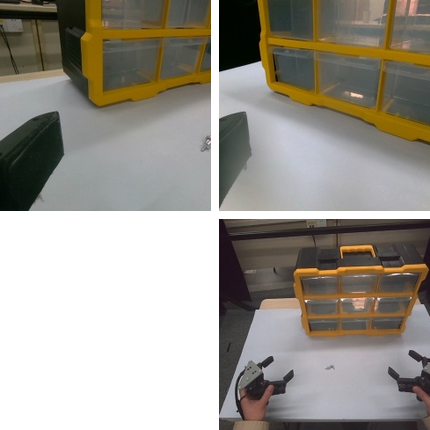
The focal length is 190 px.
- So is the wall socket at (4,25) further from the camera than 200 centimeters, would you say? Write 1 for yes and 0 for no.
- 0
- Okay, the surface at (49,164) versus the surface at (204,11): which one's closer to the camera?
- The surface at (49,164), I think.
- How do the surface at (109,14) and the surface at (112,151) compare, which is closer to the camera?
- The closer one is the surface at (112,151).
- In this picture, how far from the camera is the surface at (121,166)?
- 20.8 centimeters from the camera.
- If you stretched a string from the wall socket at (4,25) straight to the surface at (188,53), how long would it be?
- About 119.9 centimeters.
- Find the distance between the surface at (69,89) and the camera.
- Roughly 37.5 centimeters.
- I need to know: is the surface at (188,53) over 20 centimeters from the camera? Write 1 for yes and 0 for no.
- 1
